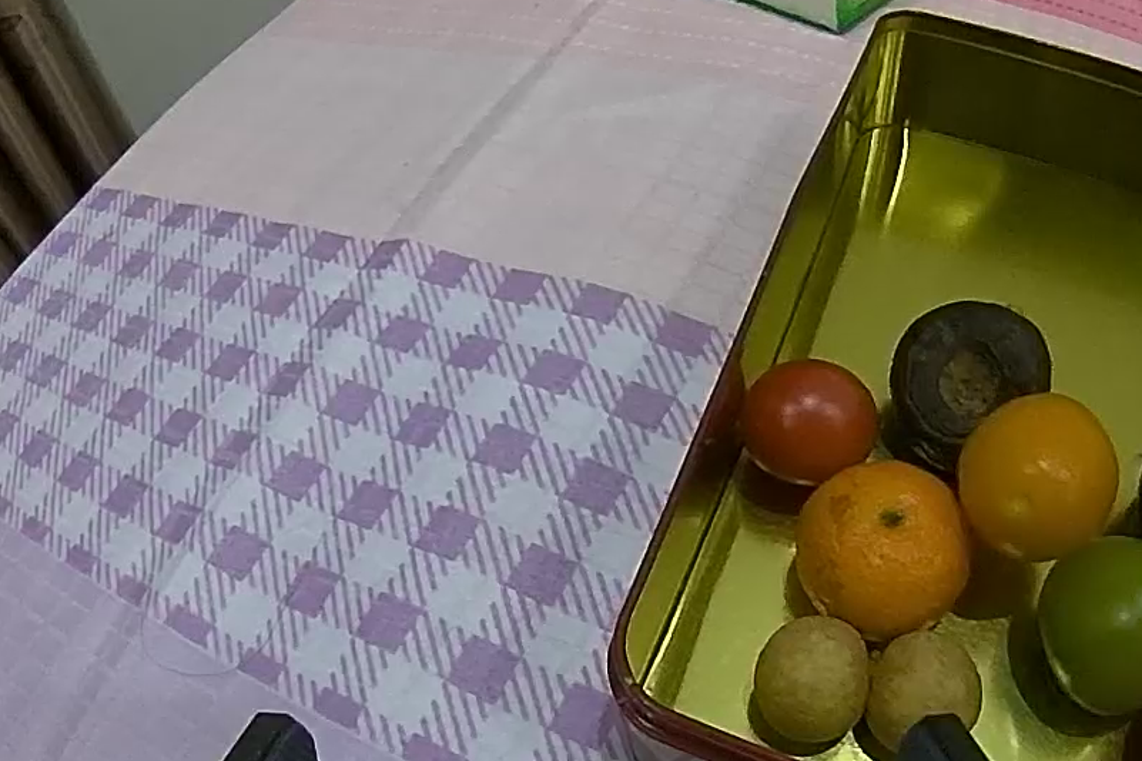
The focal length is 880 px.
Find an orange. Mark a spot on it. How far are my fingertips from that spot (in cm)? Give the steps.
Where the fingertips would meet: pixel (605, 720), depth ≈ 13.1 cm
Orange: pixel (877, 535), depth ≈ 17.0 cm
Ahead = object depth - fingertip depth = 17.0 - 13.1 = 3.9 cm
Right of the fingertips ≈ 5.4 cm
Down from the fingertips ≈ -2.6 cm
Straight-line distance = sqrt(ahead^2 + right^2 + down^2) = sqrt(3.9^2 + 5.4^2 + (-2.6)^2) = 7.2 cm
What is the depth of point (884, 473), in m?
0.18
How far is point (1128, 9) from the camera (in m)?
0.33
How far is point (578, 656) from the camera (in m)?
0.19
